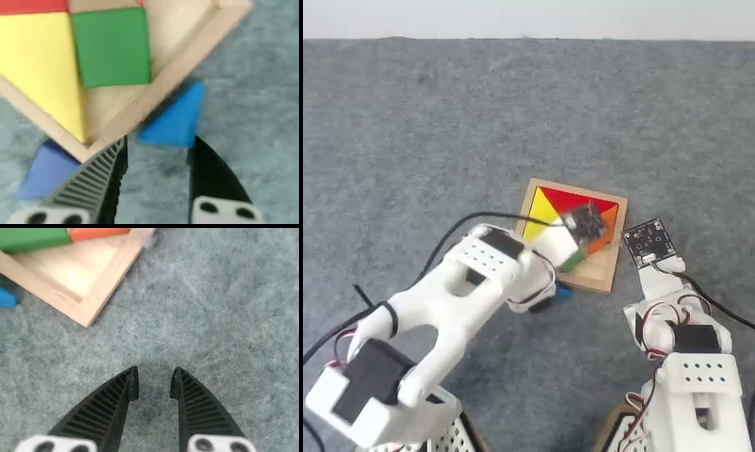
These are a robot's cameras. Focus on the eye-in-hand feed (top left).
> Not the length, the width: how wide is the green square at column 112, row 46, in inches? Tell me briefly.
Maybe 1.4 inches.
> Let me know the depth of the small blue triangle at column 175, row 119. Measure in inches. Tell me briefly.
Maybe 4.5 inches.
